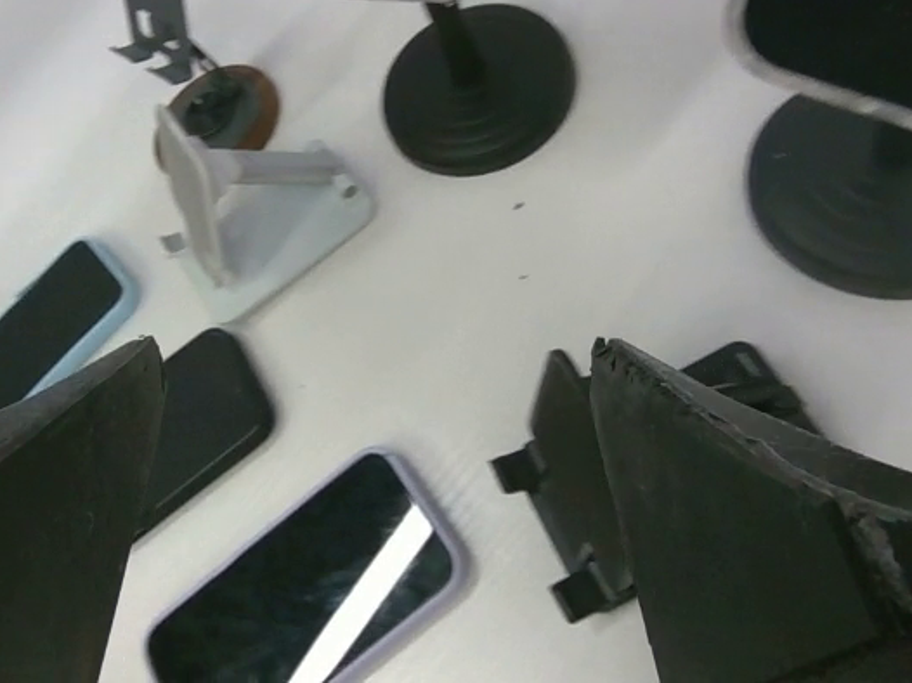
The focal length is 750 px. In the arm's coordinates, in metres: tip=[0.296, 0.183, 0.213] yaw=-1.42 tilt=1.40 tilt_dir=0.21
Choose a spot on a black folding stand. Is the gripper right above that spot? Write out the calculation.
Black folding stand: at (569, 449)
Going straight down, the gripper lands at: (545, 522)
Gap right in the picture ≈ 0.019 m
Gap up in the picture ≈ 0.014 m
Picture right, in the arm's axes = (cos(yaw), sin(yaw)) = (cos(-1.42), sin(-1.42)) = (0.150, -0.989)
Picture up, in the arm's axes = (-sin(yaw), cos(yaw)) = (0.989, 0.150)
Move = gap right × picture right + gap up × picture up = 0.019 × (0.150, -0.989) + 0.014 × (0.989, 0.150) = (0.017, -0.017) m
Goal = tip + move = (0.296, 0.183) + (0.017, -0.017) = (0.313, 0.166) m
Distance to move = √(0.017² + (-0.017)²) = 0.024 m
Lined up (within 0.02 m)? 0.024 ≥ 0.02, so no
